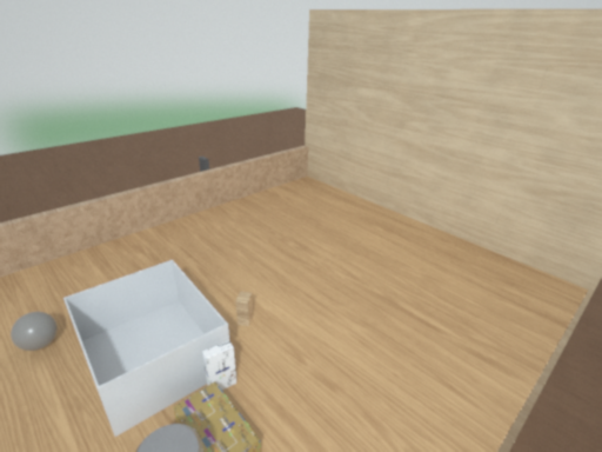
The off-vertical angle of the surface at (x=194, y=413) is 90 deg.
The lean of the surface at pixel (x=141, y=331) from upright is 90 deg.
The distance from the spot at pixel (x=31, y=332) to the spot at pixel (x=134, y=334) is 0.161 meters.
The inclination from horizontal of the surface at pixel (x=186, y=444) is 0 deg.
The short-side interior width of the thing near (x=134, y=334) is 0.184 meters.
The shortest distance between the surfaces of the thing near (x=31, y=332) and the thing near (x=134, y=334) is 0.034 meters.
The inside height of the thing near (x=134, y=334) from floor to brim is 0.102 meters.
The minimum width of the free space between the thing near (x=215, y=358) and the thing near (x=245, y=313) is 0.116 meters.
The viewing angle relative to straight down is 61 deg.
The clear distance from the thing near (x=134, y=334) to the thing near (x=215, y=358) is 0.008 meters.
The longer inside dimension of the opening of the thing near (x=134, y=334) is 0.217 meters.
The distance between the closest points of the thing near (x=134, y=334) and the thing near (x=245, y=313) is 0.061 meters.
